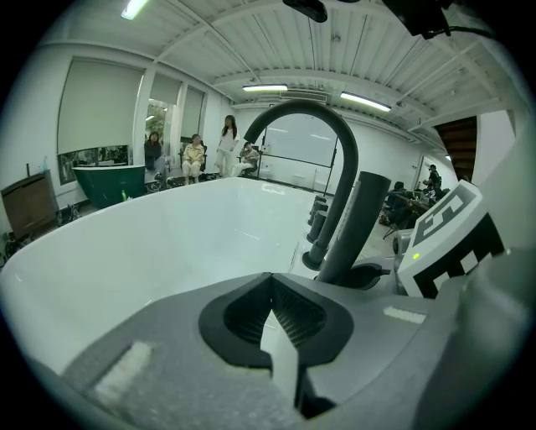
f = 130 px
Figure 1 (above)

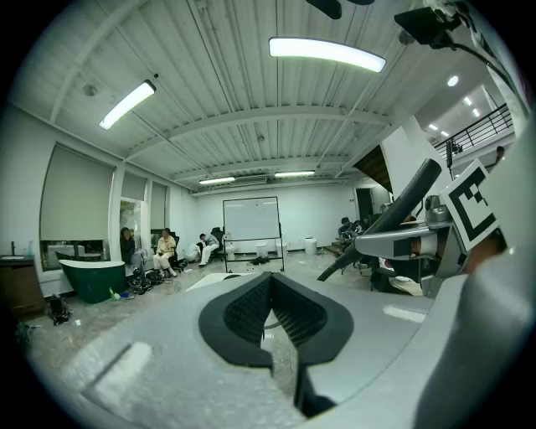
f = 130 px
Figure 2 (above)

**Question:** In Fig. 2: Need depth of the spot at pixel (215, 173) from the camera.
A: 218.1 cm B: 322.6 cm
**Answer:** B

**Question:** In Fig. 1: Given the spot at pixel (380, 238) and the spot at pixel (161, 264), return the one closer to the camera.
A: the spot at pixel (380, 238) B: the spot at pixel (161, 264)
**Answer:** B

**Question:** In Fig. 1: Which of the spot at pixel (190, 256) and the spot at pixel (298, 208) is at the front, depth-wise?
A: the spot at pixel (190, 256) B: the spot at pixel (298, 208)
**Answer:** A

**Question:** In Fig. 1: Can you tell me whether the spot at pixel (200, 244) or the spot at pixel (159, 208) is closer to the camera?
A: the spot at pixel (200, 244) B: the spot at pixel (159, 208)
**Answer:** B

